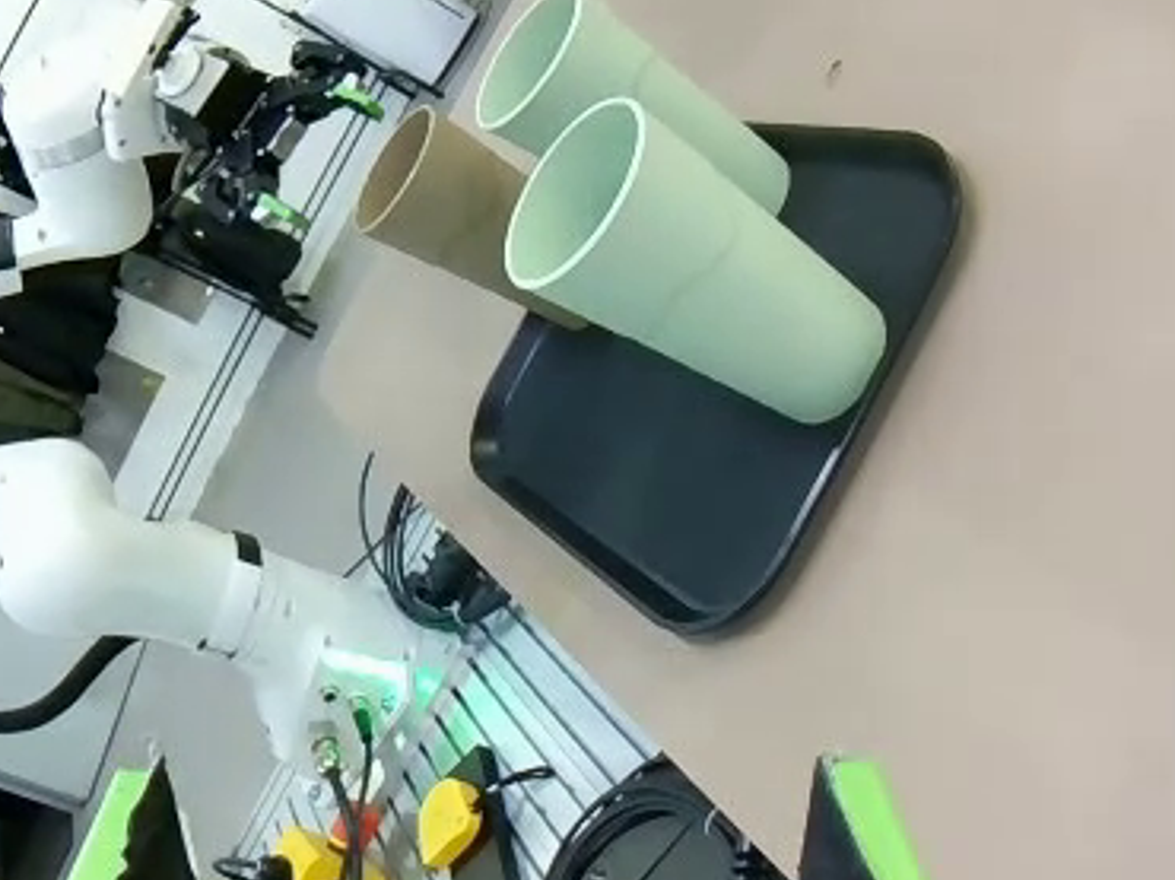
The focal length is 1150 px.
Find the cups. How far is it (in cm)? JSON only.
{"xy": [700, 290], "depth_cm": 44.1}
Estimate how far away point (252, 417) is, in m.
4.395
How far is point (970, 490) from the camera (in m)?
0.425
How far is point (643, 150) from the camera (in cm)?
41.3
